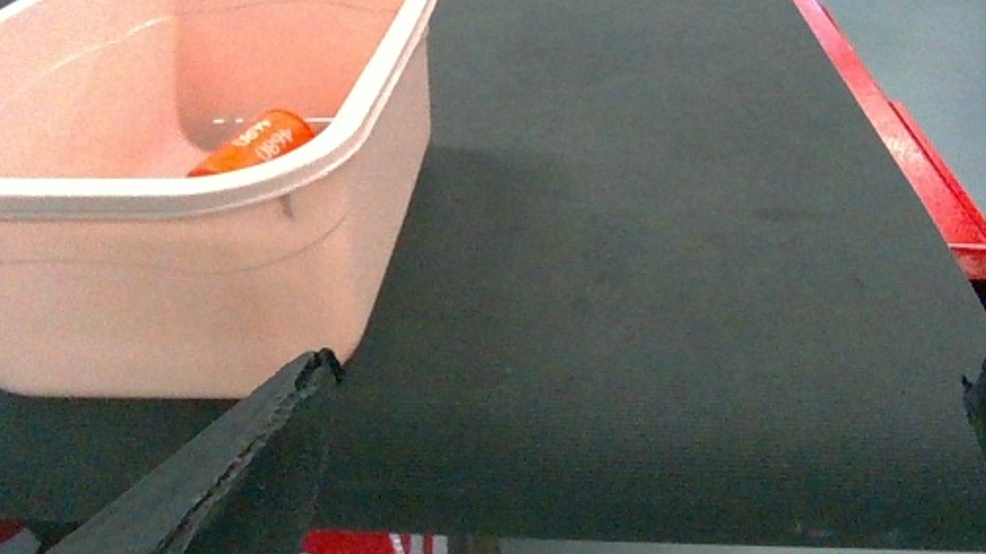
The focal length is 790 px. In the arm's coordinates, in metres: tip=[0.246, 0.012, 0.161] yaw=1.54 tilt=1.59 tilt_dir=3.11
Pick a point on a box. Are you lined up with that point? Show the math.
Box: pixel (109, 276)
Where the gripper would land if it went straight down: below the picture
Gap right in the picture ≈ -0.204 m
Gap up in the picture ≈ 0.183 m
Picture right, in the arm's axes = (cos(yaw), sin(yaw)) = (cos(1.54), sin(1.54)) = (0.031, 1.000)
Picture up, in the arm's axes = (-sin(yaw), cos(yaw)) = (-1.000, 0.031)
Move = gap right × picture right + gap up × picture up = -0.204 × (0.031, 1.000) + 0.183 × (-1.000, 0.031) = (-0.189, -0.198) m
Target = tip + move = (0.246, 0.012) + (-0.189, -0.198) = (0.057, -0.186) m
Length of the move = √((-0.189)² + (-0.198)²) = 0.274 m
Lined up (within 0.02 m)? 0.274 ≥ 0.02, so no
